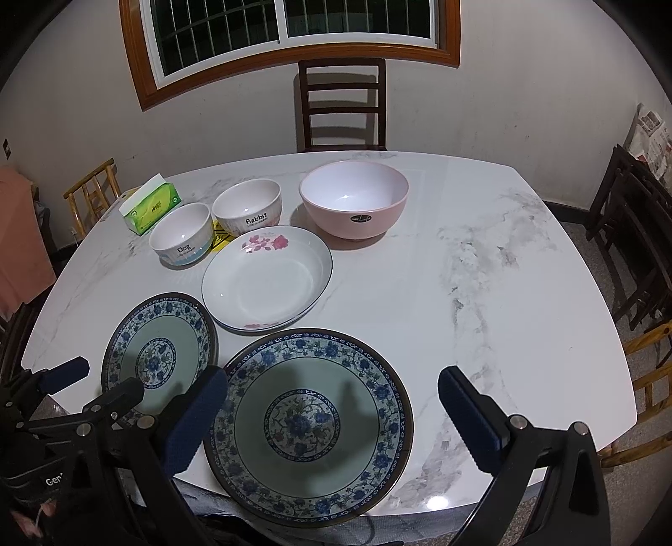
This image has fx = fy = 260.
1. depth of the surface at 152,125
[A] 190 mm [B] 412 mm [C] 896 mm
C
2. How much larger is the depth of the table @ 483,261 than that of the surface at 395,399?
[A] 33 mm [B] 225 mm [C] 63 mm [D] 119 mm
D
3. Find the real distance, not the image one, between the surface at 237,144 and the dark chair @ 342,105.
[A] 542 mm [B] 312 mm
A
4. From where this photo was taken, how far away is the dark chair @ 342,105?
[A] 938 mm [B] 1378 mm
A
